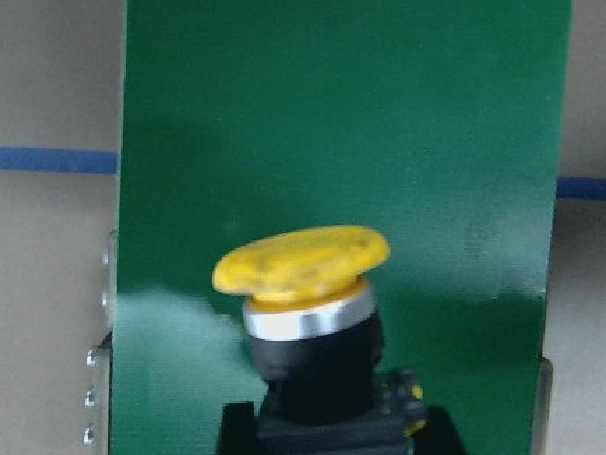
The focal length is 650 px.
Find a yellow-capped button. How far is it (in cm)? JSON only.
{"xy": [289, 270], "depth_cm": 14.4}
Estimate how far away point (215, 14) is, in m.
0.21
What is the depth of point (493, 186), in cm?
22.1
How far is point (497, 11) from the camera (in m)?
0.21
